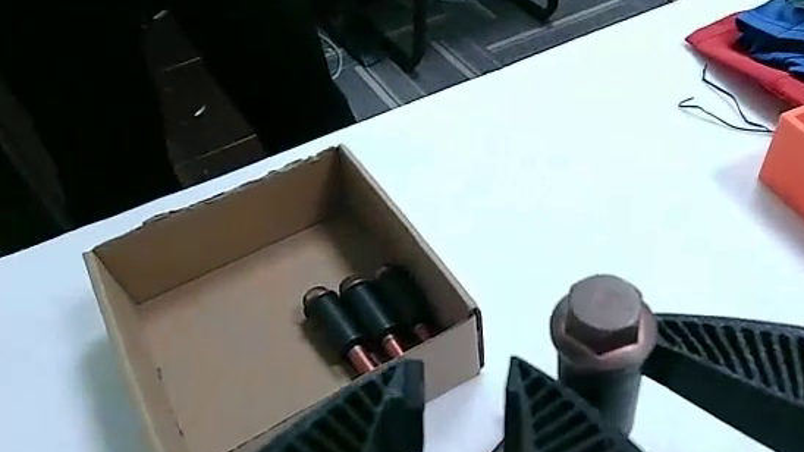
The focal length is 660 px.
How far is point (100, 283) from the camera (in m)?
0.33
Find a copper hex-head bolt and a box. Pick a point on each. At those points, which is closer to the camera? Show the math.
Copper hex-head bolt: pixel (602, 326), depth ≈ 12.9 cm
Box: pixel (198, 289), depth ≈ 39.3 cm
Compare the depths: 12.9 < 39.3
Closer to the camera: copper hex-head bolt
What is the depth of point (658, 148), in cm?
44.8
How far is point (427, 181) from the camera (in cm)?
44.3
